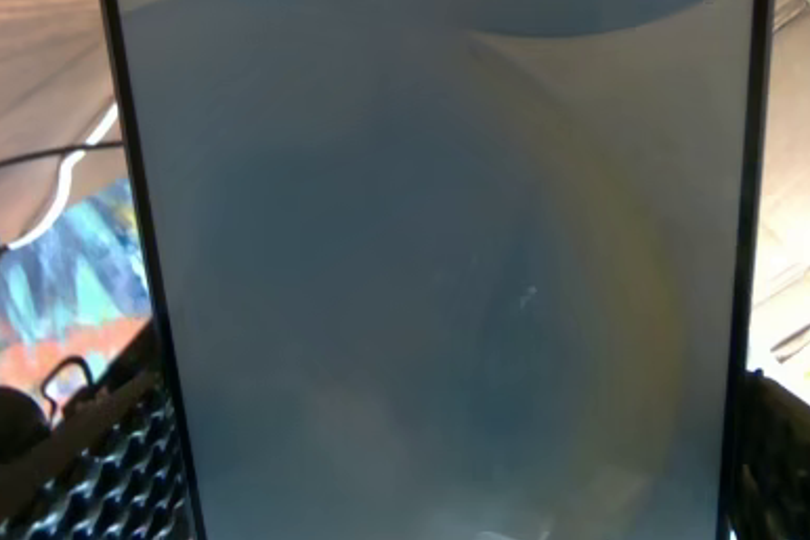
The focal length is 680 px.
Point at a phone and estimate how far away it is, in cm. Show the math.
Pixel: (435, 192)
Edges: (131, 176), (760, 176)
Size in pixels = 760 − 131 = 629 px
Physical size ≈ 7.7 cm
Depth = focal length × physical size / size in pixels = 680 × 7.7 / 629 = 8.3 cm
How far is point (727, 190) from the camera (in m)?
0.081
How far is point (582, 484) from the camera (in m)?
0.094
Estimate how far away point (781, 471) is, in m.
0.080
